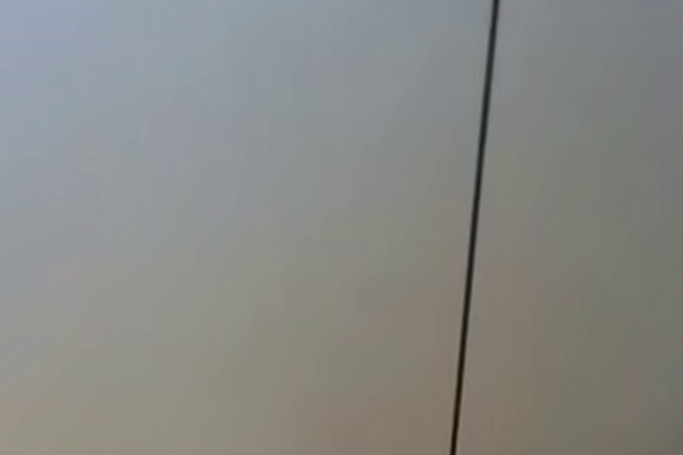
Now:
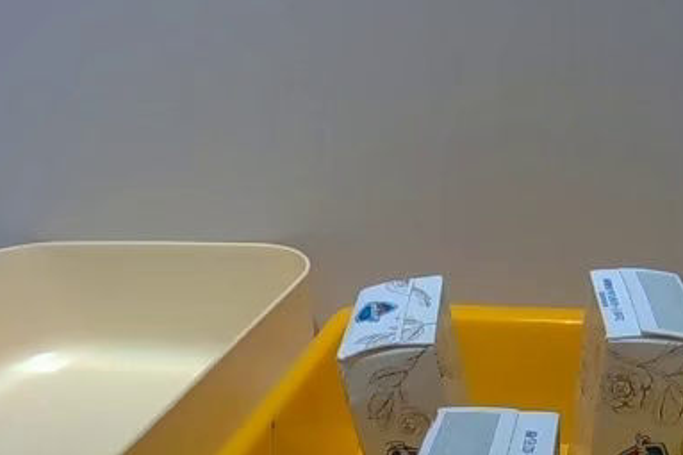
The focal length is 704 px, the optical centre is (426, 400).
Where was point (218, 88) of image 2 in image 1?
out of view
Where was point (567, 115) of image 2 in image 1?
[71, 418]
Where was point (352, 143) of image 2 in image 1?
out of view
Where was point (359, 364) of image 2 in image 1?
out of view
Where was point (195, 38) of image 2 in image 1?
out of view
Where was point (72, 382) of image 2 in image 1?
out of view
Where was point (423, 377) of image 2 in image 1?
out of view
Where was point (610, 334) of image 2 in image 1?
out of view
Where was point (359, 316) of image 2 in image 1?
out of view
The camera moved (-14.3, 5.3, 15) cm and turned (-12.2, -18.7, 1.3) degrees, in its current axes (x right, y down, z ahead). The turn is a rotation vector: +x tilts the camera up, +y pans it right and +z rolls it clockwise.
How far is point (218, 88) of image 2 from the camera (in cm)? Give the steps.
Match in image 1: out of view, so can't triangulate
Estimated depth ≈ 38.0 cm
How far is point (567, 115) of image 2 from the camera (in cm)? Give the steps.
Match in image 1: (71, 418)
Lens distortion: small
Without the rotation = (71, 418) rotated by (12.2, 18.7, -1.3) degrees = (323, 276)
Parallax in x = 323 - 567 = -244 px
Pixels from centre = 323 - 426 = -103 px
Depth = (focal length × move right - pixels from centre × move ahead) / parallax = (704 × (-14.3) - (-103) × 15) / (-244) = (-10067.2 - (-1545)) / (-244) = -8522.2 / (-244) = 34.9 cm
